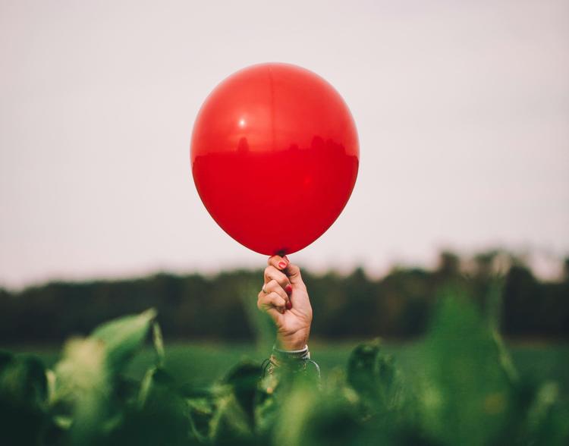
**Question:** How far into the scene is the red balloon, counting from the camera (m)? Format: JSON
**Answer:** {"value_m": 1.26}

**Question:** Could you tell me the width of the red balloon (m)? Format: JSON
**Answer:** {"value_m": 0.25}

